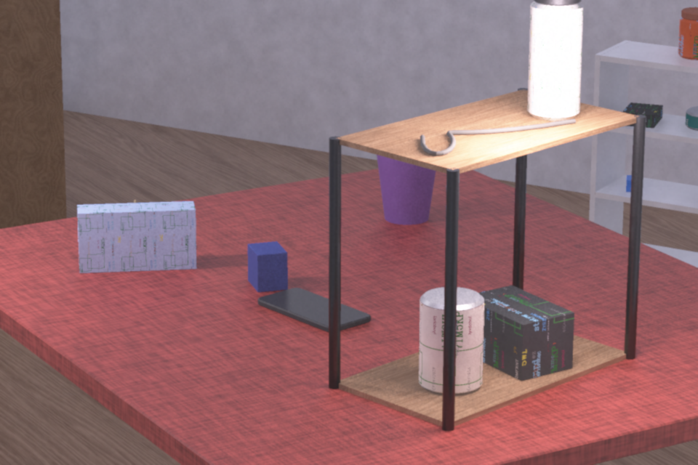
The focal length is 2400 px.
how far is it the phone at column 310, row 309 to the spot at column 131, row 193
No need to be exact.
=> Roughly 3.6 meters in a straight line.
Estimate depth: the block at column 267, row 267. No need to be exact.
=> About 3.1 meters from the camera.
Judging from the image, how far is the block at column 267, row 267 from the cup at column 405, row 191? No need to be exact.
=> Best guess: 0.3 meters.
How far does the camera sit from the cup at column 405, row 191? No need to be exact.
=> The camera is 3.4 meters from the cup at column 405, row 191.
Is it more than 1.7 meters from the camera to the box at column 137, row 237?
=> yes
Kindly provide the distance between the spot at column 467, row 283 and the box at column 137, row 237. No need to be exact.
=> approx 0.4 meters
